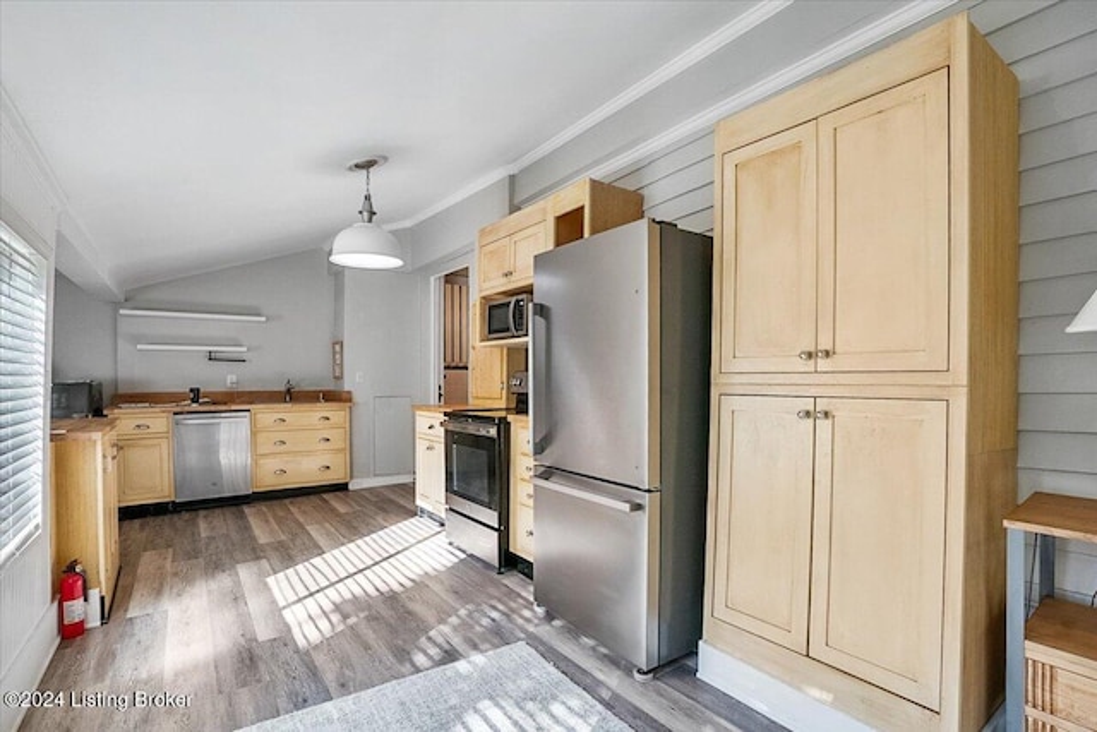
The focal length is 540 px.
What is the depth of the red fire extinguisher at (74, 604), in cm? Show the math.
Opposite edges: (72, 560), (72, 639)
Physical span ~ 36.3 cm
Span in pixels = 639 - 560 = 79 px
Depth = focal length * physical span / span in pixels = 540 * 36.3 / 79 = 248.1 cm
